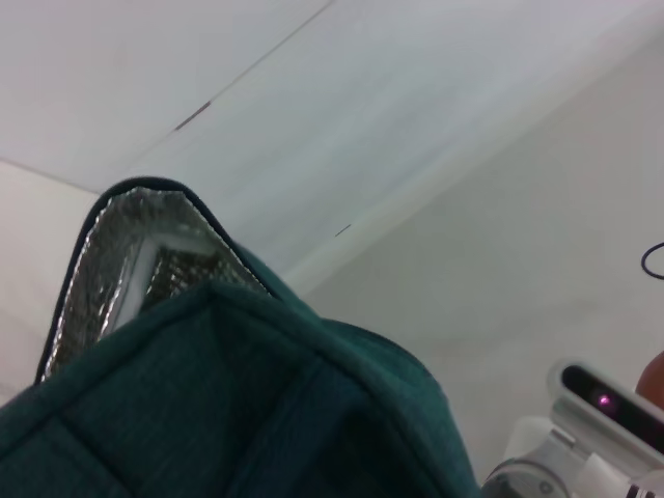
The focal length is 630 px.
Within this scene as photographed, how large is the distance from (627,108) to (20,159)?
1534 millimetres

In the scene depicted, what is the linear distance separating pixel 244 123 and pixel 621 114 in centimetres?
128.1

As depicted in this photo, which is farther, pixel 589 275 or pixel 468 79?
pixel 589 275

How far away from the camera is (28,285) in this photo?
43.2 centimetres

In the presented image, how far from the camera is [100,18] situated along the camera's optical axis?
439 millimetres

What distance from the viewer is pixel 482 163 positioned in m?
1.668

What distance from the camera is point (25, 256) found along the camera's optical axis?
1.479 feet

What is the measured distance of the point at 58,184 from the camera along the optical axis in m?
0.570

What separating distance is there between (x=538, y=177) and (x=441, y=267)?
340 millimetres

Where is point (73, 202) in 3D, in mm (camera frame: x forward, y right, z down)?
(574, -227, -44)

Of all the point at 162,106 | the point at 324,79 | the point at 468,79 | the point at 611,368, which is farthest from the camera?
the point at 611,368

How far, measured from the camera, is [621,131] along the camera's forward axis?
5.335 ft

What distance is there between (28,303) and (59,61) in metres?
0.171

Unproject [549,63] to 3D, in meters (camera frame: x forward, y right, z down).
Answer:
(1.214, 0.425, -0.359)

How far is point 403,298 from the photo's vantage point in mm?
1687

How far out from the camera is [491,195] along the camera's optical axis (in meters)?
1.666

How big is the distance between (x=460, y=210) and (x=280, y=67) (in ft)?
3.668

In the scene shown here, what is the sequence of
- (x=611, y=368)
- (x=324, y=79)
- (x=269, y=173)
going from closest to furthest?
(x=324, y=79), (x=269, y=173), (x=611, y=368)

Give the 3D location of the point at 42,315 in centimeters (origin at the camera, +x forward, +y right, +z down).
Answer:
(42.4, -18.8, 4.3)

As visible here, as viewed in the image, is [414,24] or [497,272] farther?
[497,272]

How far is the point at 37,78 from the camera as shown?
0.451 metres

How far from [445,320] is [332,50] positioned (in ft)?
3.662

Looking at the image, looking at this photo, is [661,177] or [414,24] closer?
[414,24]
